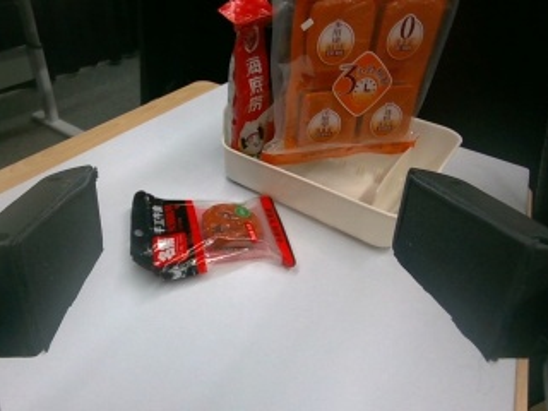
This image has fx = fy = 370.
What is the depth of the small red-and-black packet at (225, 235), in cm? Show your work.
Actual size ≈ 15.3 cm
Edge pixels: (131, 235), (286, 235)
Apparent size = 286 - 131 = 155 px
Depth = focal length * actual size / apparent size = 370 * 15.3 / 155 = 36.5 cm
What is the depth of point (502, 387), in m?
0.276
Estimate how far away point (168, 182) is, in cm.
45.6
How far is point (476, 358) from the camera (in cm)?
29.3
